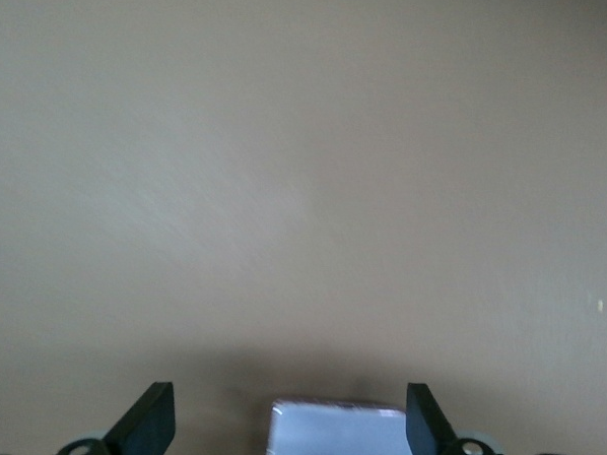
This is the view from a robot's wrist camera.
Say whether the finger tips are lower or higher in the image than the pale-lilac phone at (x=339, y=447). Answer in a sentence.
The finger tips are higher in the image.
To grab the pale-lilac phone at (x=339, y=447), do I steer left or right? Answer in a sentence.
The pale-lilac phone at (x=339, y=447) is positioned to the gripper's right.
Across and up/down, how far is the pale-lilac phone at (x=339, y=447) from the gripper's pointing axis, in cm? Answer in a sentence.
To line the gripper up with the pale-lilac phone at (x=339, y=447) in its own frame, it should move 2.2 cm to the right and 4.1 cm down.
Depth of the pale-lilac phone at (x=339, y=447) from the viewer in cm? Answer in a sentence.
The range from the camera to the pale-lilac phone at (x=339, y=447) is 19.3 cm.
